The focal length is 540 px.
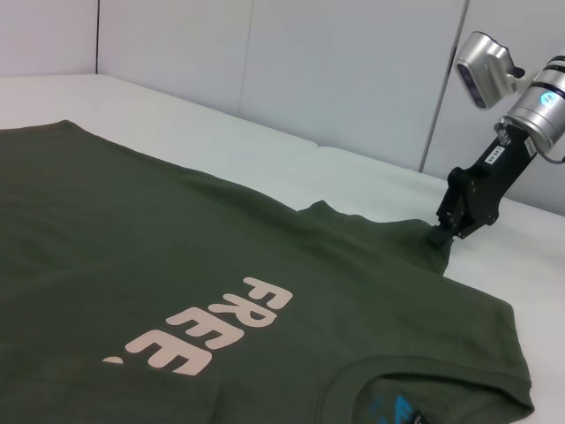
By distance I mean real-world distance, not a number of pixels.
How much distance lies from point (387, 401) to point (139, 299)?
7.46 inches

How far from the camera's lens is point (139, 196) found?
22.86 inches

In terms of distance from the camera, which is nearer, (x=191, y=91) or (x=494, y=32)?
(x=494, y=32)

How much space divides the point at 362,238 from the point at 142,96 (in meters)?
0.620

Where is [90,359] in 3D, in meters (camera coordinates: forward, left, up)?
(0.332, 0.114, -0.088)

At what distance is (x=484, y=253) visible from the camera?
1.947 feet

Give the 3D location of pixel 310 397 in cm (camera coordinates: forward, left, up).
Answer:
(32.8, -2.0, -11.1)

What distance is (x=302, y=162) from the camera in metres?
0.805

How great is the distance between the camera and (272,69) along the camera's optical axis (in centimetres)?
93.9

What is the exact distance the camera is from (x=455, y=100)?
2.624ft

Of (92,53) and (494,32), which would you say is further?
(92,53)

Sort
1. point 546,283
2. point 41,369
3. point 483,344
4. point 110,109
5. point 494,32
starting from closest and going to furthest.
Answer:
point 41,369 < point 483,344 < point 546,283 < point 494,32 < point 110,109

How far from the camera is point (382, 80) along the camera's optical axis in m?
0.847

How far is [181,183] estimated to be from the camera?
2.089 feet

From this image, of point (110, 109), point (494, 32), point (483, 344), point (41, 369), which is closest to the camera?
point (41, 369)

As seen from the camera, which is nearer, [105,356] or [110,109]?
[105,356]

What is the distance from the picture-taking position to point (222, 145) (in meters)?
0.816

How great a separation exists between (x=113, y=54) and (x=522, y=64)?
2.531ft

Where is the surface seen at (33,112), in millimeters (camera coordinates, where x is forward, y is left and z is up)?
(808, 361, 153)

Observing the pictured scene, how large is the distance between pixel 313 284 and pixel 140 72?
776 mm

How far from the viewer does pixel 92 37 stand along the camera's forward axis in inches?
43.29

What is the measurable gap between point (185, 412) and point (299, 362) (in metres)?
0.089

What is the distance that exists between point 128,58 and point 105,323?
84.4 cm
